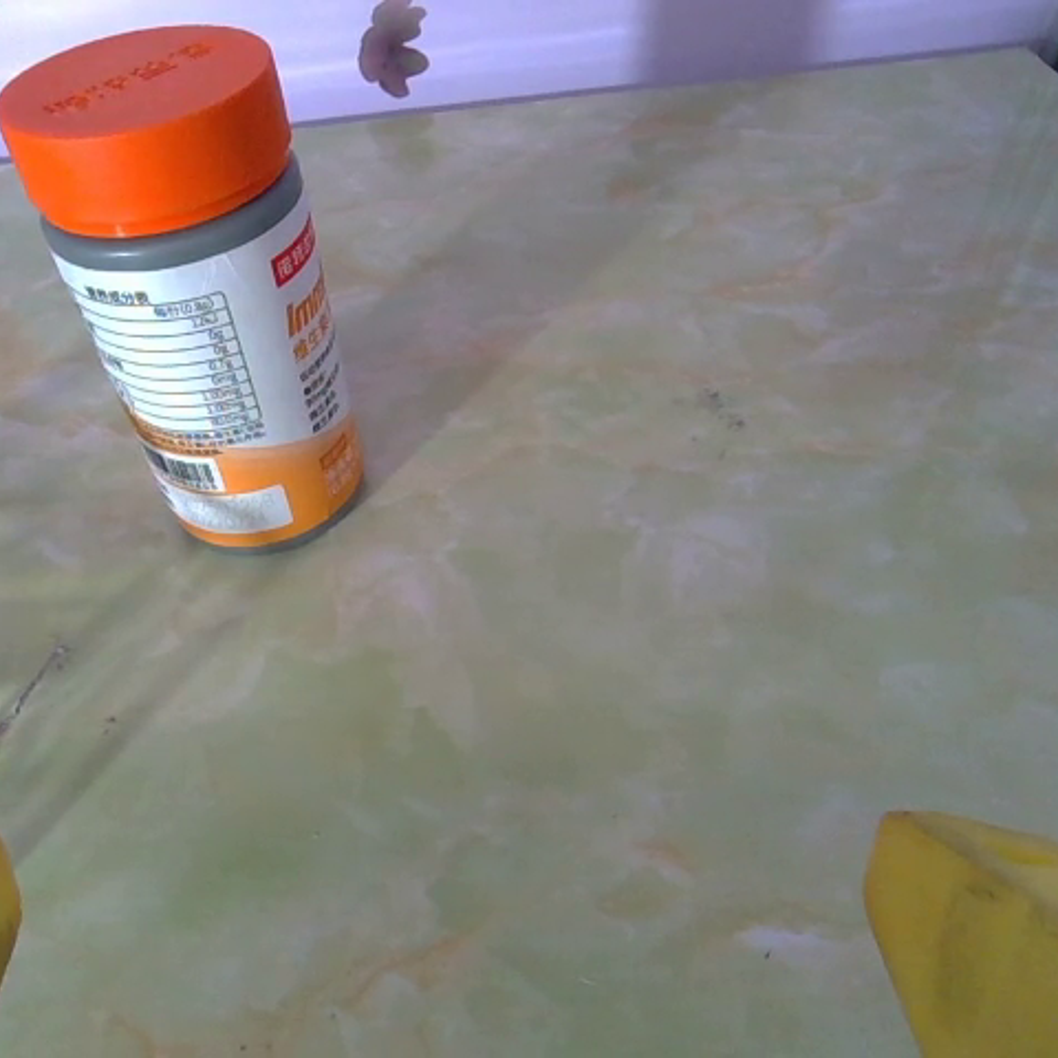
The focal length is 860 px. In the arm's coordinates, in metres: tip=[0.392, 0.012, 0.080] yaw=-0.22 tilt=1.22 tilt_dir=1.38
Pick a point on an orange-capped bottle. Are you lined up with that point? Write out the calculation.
Orange-capped bottle: at (148, 133)
Spot straight below the gripper: (479, 1042)
Offset right in the image ≈ -0.041 m
Offset up in the image ≈ 0.105 m
Image right, in the arm's axes = (cos(yaw), sin(yaw)) = (cos(-0.22), sin(-0.22)) = (0.976, -0.218)
Image up, in the arm's axes = (-sin(yaw), cos(yaw)) = (0.218, 0.976)
Move = offset right × image right + offset up × image up = -0.041 × (0.976, -0.218) + 0.105 × (0.218, 0.976) = (-0.017, 0.111) m
Goal = tip + move = (0.392, 0.012) + (-0.017, 0.111) = (0.375, 0.123) m
Distance to move = √((-0.017)² + 0.111²) = 0.112 m
Lined up (within 0.02 m)? 0.112 ≥ 0.02, so no
